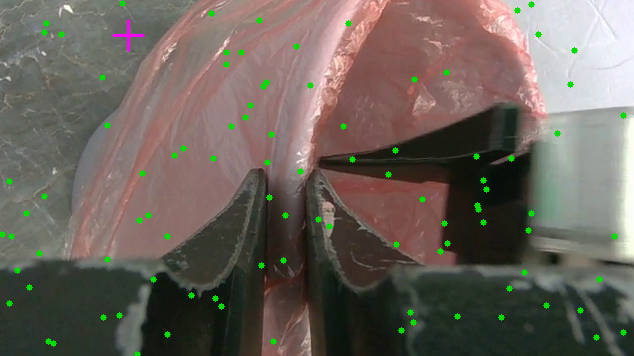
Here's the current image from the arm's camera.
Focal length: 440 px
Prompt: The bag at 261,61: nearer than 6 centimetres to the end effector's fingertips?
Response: Yep.

